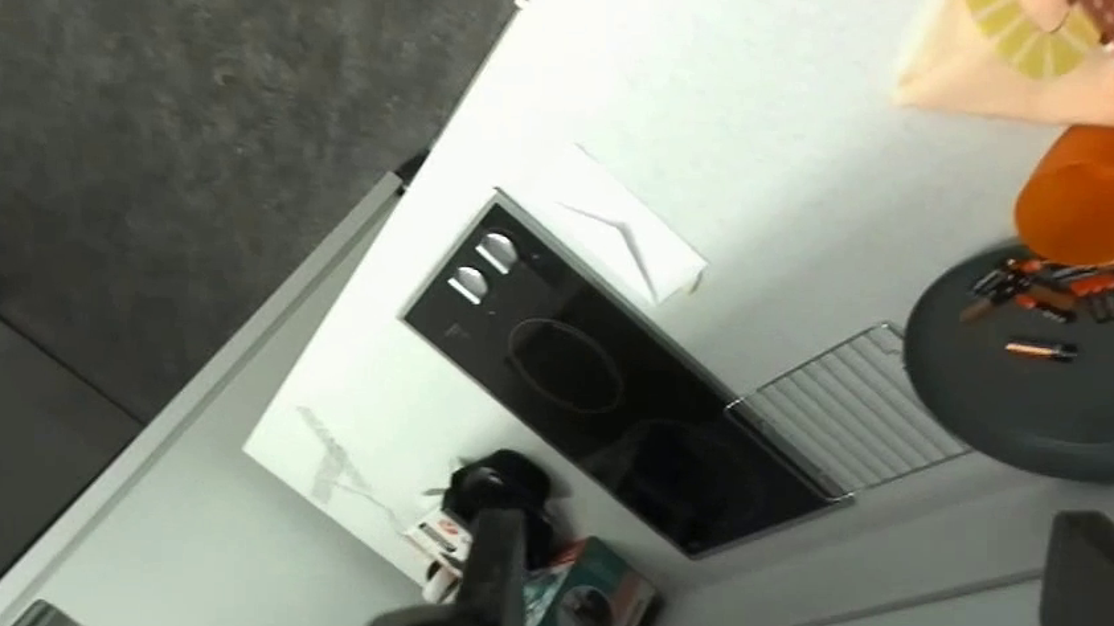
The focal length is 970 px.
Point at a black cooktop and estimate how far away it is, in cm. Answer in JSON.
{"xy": [547, 339], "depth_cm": 107.7}
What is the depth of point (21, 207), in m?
3.40
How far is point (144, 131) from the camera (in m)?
2.72
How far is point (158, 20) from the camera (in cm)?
235.7
